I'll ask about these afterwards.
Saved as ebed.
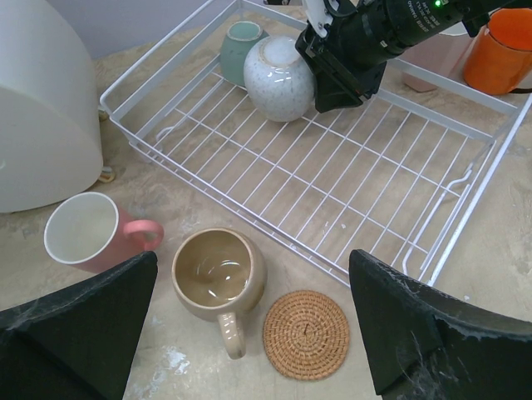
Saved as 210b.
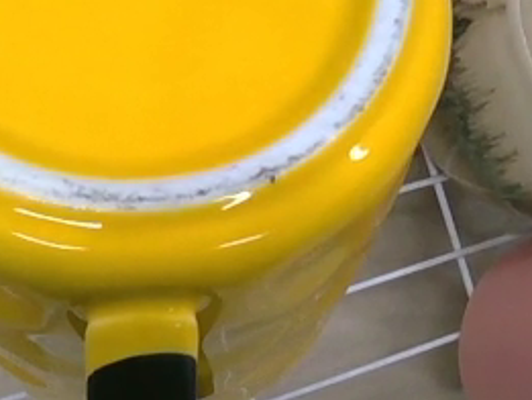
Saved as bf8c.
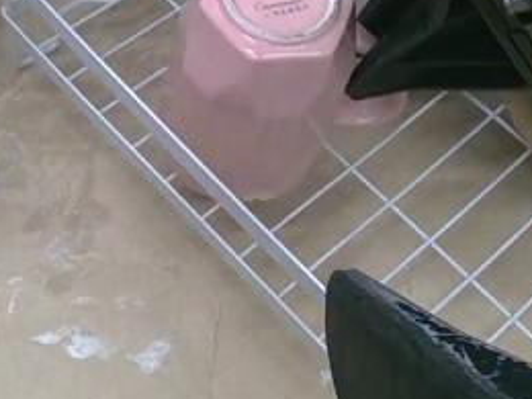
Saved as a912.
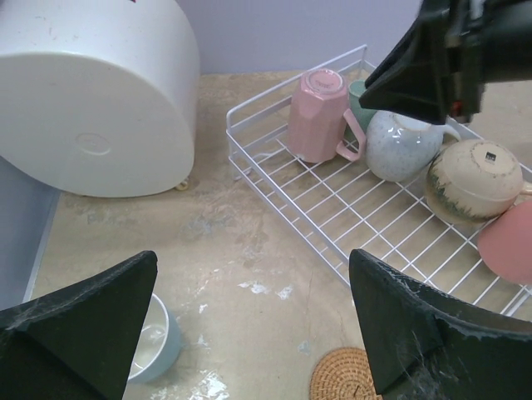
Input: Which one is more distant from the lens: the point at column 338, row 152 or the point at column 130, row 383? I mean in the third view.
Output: The point at column 338, row 152 is deeper.
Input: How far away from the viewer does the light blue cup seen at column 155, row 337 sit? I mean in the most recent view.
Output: The camera is 15.2 inches from the light blue cup seen at column 155, row 337.
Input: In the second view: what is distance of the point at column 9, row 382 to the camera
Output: About 10.4 inches.
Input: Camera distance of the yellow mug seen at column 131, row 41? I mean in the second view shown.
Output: I'd estimate 3.8 inches.
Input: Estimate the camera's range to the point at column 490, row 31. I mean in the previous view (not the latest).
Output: About 12.5 inches.
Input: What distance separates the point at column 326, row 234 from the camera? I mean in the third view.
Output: 17.9 inches or so.
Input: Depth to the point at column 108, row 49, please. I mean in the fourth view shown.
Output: 11.5 inches or so.
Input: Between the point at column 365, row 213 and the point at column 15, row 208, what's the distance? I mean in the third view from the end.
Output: It comes to 1.6 inches.
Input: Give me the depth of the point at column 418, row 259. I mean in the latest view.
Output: The camera is 17.5 inches from the point at column 418, row 259.
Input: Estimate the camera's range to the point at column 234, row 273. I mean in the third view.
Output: It's 17.1 inches away.
